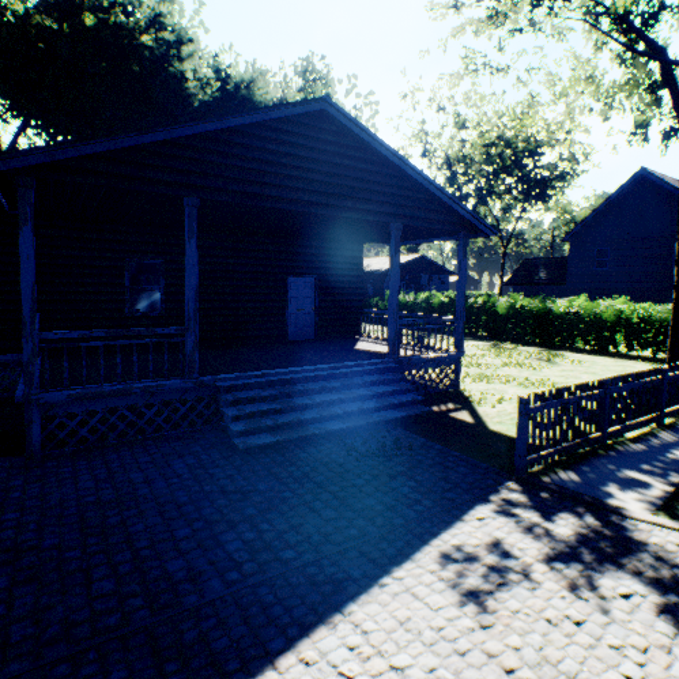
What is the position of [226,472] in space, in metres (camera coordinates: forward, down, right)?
(6.85, 2.02, -1.73)

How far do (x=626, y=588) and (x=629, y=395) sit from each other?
546 cm

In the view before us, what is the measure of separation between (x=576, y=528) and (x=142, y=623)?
186 inches

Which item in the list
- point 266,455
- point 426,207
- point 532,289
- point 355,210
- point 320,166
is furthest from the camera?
point 532,289

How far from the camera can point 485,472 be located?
695 centimetres

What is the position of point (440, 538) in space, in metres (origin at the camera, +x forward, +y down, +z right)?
(5.14, 2.27, 1.17)

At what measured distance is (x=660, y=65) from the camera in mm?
15789

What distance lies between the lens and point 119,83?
109 feet

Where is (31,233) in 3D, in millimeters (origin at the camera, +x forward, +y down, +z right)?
(6799, -1674, -4782)

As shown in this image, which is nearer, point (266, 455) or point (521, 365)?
point (266, 455)

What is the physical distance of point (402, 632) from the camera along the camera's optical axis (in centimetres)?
373

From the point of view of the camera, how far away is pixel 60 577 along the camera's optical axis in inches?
175

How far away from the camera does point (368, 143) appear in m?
9.39

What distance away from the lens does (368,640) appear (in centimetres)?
365

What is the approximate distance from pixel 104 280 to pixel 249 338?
448cm

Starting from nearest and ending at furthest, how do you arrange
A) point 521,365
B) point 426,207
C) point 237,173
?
point 237,173, point 426,207, point 521,365

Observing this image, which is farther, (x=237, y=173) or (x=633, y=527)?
(x=237, y=173)

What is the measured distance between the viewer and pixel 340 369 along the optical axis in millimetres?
10119

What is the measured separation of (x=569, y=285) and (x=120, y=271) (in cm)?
3263

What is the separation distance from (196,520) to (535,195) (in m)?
53.8

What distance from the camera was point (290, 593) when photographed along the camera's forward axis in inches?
166

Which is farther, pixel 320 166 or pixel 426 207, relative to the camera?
pixel 426 207

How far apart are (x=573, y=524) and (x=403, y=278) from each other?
4516 cm
